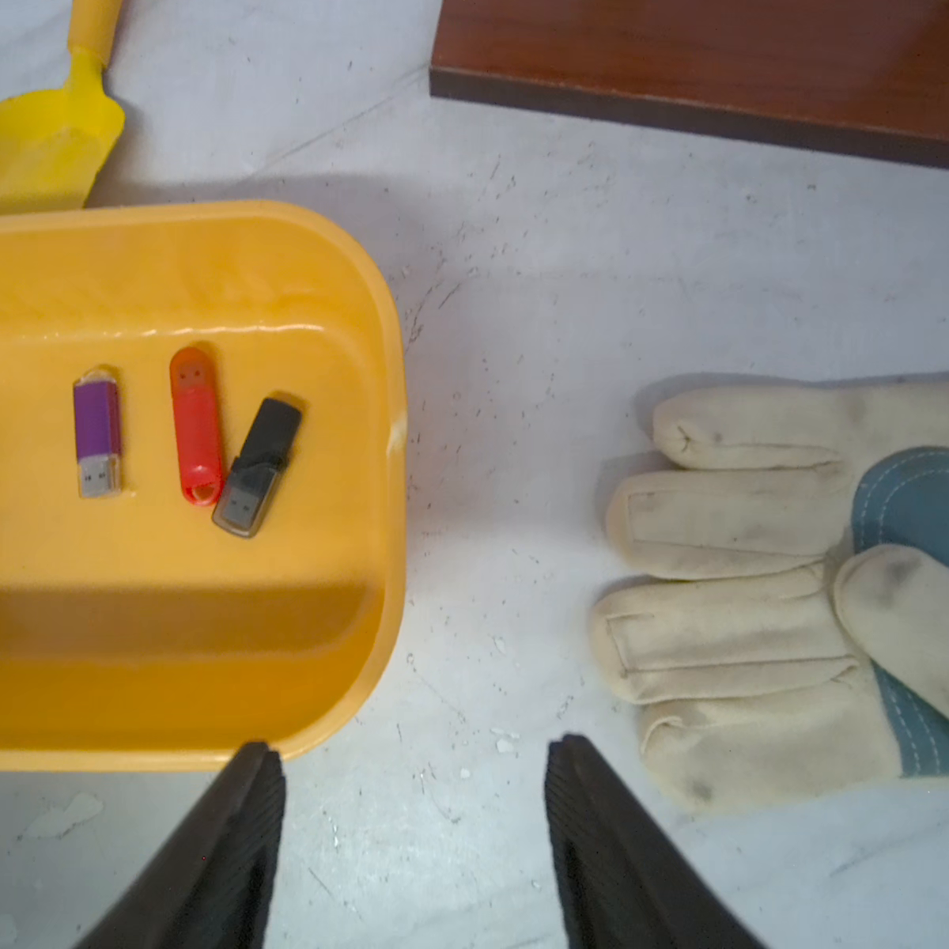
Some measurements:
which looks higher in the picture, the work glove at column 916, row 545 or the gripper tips The work glove at column 916, row 545
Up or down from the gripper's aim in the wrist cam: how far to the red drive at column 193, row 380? Up: 1.6 centimetres
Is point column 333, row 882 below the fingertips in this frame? Yes
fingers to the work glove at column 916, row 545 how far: Around 22.0 centimetres
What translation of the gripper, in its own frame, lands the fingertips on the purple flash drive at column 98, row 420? Left: 13.8 centimetres, up: 0.1 centimetres, forward: 15.3 centimetres
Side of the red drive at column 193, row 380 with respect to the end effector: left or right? Left
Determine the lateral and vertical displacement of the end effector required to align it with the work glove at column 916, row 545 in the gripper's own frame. Right: 19.1 centimetres, down: 2.7 centimetres
